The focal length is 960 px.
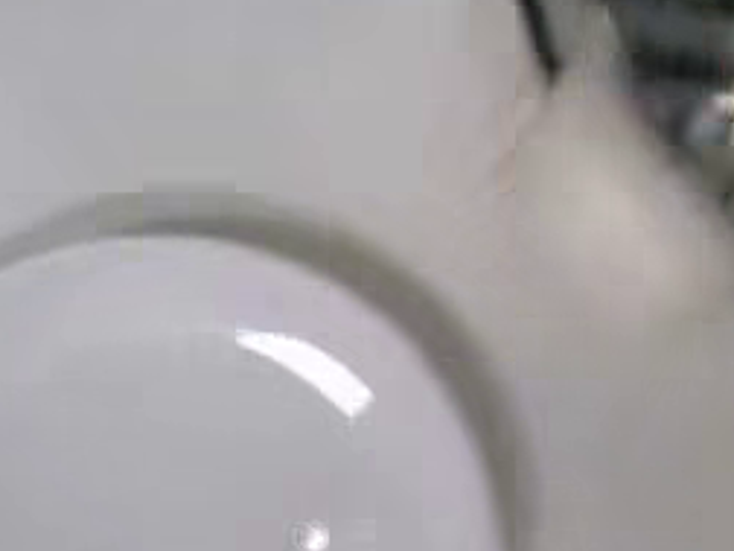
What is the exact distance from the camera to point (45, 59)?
1.540 feet

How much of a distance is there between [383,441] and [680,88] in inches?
8.93

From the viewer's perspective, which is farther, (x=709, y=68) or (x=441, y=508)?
(x=441, y=508)

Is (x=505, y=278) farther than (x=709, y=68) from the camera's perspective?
Yes

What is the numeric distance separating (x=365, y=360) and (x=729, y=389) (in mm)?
193

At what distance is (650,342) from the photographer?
47.8cm

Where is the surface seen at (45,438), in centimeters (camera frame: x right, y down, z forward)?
(-14.7, 7.7, 46.9)

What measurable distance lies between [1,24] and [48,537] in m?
0.23

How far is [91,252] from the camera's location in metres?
0.45

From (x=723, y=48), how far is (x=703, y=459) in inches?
9.36

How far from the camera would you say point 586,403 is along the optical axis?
479mm

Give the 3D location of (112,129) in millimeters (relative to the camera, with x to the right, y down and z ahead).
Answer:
(-114, -65, 471)

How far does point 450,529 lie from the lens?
471mm

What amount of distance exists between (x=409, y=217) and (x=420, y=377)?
0.258 ft

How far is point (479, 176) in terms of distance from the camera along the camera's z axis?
0.47 metres

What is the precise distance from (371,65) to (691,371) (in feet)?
0.73

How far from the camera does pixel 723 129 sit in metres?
0.34

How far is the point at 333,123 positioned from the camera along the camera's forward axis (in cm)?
47.3

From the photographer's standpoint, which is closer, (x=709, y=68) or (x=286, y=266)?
(x=709, y=68)

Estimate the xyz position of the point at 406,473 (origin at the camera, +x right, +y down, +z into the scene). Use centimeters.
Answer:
(2.0, 9.9, 47.2)

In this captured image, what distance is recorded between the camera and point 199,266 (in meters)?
0.46
